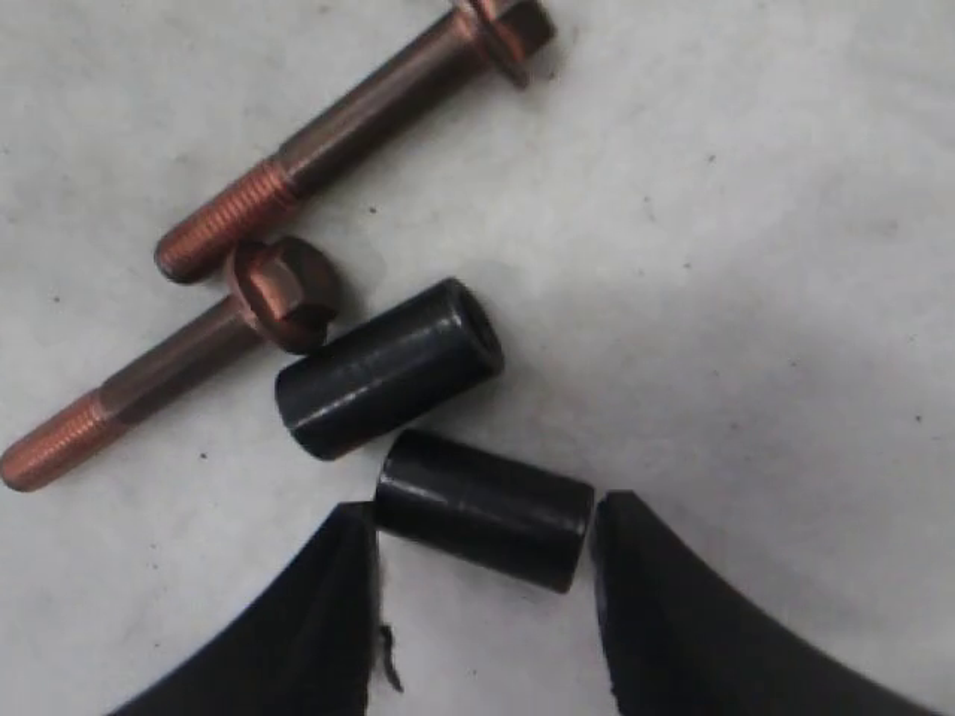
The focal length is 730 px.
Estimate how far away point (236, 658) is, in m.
0.076
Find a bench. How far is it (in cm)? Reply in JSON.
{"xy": [776, 224], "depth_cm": 11.7}
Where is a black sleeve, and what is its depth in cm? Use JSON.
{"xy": [481, 509], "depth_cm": 11.8}
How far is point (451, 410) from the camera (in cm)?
12.9
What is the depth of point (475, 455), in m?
0.121
